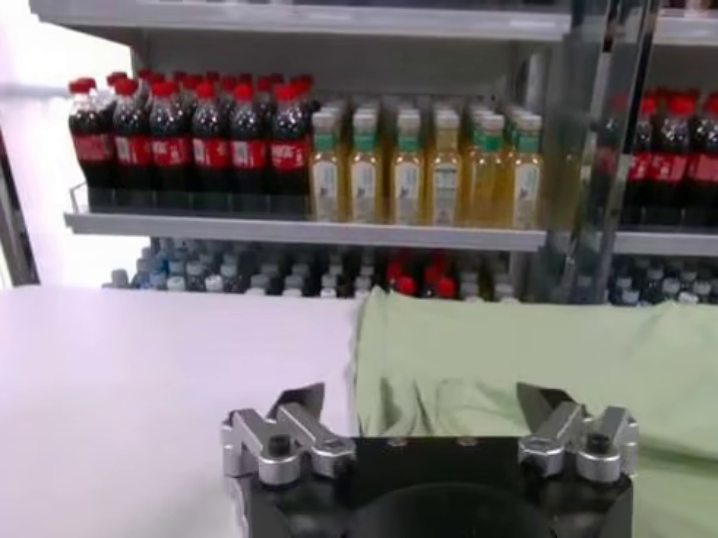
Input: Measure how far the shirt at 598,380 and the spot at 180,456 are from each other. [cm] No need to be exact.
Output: Approx. 26 centimetres.
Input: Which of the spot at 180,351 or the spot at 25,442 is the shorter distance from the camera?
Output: The spot at 25,442.
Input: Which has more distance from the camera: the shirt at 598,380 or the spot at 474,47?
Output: The spot at 474,47.
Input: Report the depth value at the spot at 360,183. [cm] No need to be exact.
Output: Approx. 87 centimetres.
